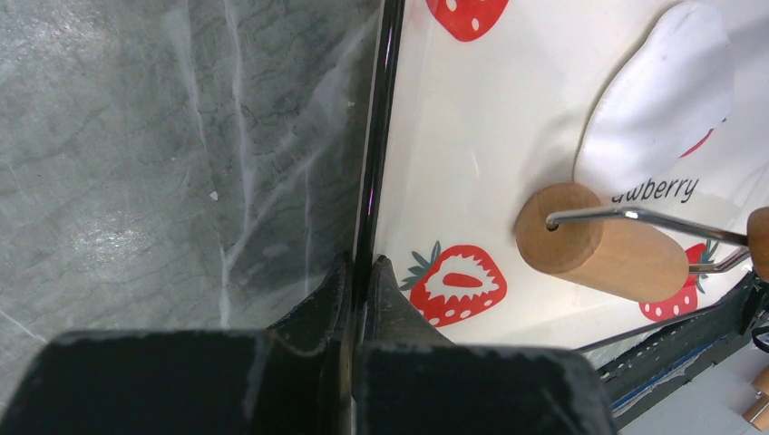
sideways offset the strawberry plate at pixel x=508, y=63 vs gripper -> 5.1 centimeters to the right
With 2 centimeters more along my pointing direction, would I still be short of the strawberry plate at pixel x=508, y=63? -> Yes
Determine whether the wooden roller at pixel x=615, y=256 is within 15 centimeters of the end-effector fingertips. -> Yes
